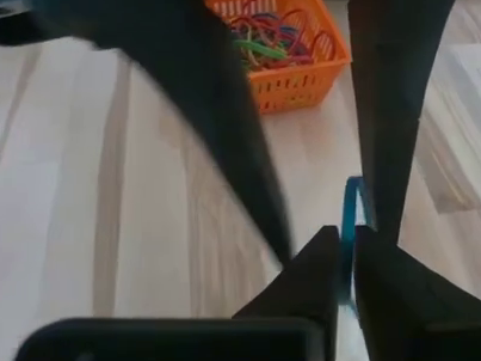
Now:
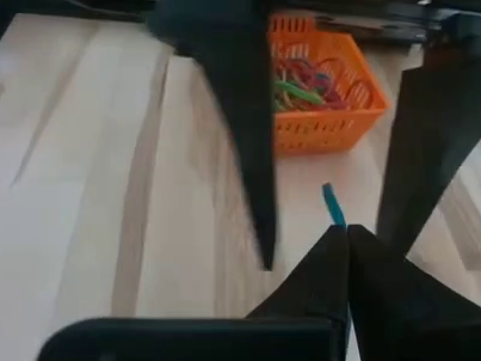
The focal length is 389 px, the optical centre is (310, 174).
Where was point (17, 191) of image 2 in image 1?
out of view
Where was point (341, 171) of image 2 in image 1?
[315, 125]
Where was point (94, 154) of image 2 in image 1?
[67, 134]
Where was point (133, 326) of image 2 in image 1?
on the gripper
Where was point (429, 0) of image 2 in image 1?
moved
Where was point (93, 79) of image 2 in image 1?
[60, 58]
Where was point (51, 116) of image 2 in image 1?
[22, 100]
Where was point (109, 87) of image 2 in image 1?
[75, 65]
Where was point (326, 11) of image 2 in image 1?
moved
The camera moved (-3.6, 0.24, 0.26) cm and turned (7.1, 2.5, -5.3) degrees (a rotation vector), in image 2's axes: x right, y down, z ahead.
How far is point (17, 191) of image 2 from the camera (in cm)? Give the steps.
Match in image 1: out of view, so can't triangulate
Depth ≈ 25.1 cm
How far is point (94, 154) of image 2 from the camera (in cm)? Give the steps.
Match in image 1: (67, 134)
Lens distortion: small
Corrected for the turn = (67, 134) rotated by (-7.1, -2.5, 5.3) degrees = (48, 158)
Shift in x = 48 − 94 = -46 px
Pixels from centre = 48 − 310 = -262 px
Depth = (focal length × move right − pixels from centre × move ahead) / shift = (389 × (-3.6) − (-262) × 0.26) / (-46) = (-1400.4 − (-68.12)) / (-46) = -1332.28 / (-46) = 29.0 cm
